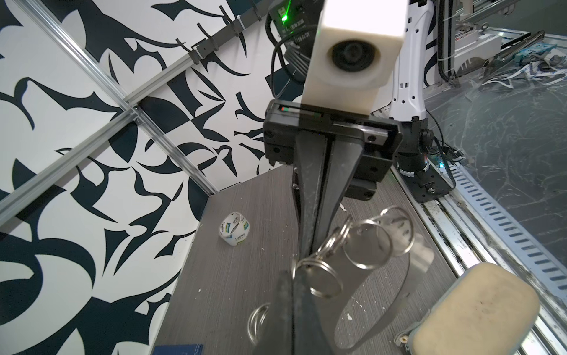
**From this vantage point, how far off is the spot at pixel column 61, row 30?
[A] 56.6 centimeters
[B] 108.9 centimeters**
A

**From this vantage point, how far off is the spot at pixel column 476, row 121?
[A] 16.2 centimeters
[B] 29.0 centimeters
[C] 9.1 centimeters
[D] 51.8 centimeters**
D

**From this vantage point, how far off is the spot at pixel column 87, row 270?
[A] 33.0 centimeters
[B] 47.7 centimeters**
B

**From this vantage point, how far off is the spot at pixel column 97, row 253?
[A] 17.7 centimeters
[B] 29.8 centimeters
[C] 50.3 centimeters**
C

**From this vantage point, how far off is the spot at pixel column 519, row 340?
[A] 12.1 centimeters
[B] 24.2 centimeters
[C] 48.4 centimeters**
B

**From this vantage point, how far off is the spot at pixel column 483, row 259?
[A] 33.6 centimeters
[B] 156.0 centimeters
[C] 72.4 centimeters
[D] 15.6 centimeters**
A

